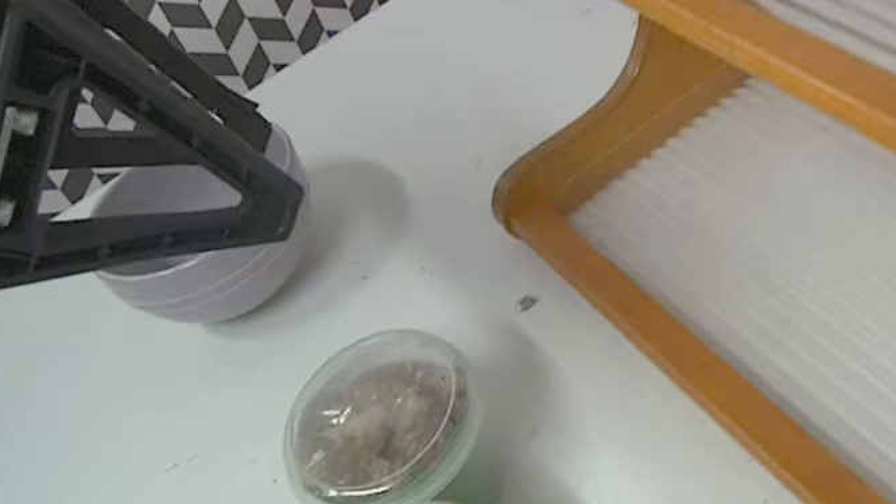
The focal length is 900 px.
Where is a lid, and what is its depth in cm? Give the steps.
Location: (380, 426)
Endpoints: (285, 443), (471, 396)
Apparent span = sqrt((471 - 285)^2 + (443 - 396)^2) = 192 px
Physical span ≈ 7.4 cm
Depth = focal length * physical span / apparent span = 900 * 7.4 / 192 = 34.7 cm
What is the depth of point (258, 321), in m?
0.48
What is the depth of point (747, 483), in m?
0.36
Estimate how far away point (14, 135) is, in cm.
21.9
